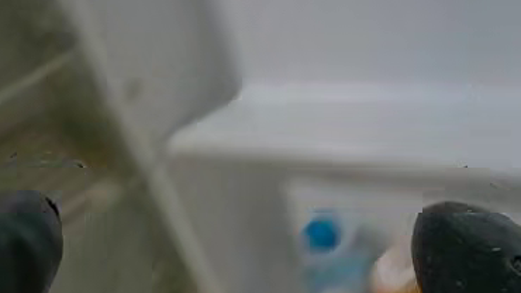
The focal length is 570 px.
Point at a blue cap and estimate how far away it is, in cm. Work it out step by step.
Pixel: (320, 233)
Opposite edges: (303, 234), (340, 234)
Span in the image = 340 - 303 = 37 px
Real span ~ 3.1 cm
Distance = focal length * real span / span in the image = 570 * 3.1 / 37 = 47.8 cm
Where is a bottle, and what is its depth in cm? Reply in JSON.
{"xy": [335, 259], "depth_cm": 49.2}
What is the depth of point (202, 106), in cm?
47.9
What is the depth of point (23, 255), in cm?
8.5
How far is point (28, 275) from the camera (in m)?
0.088
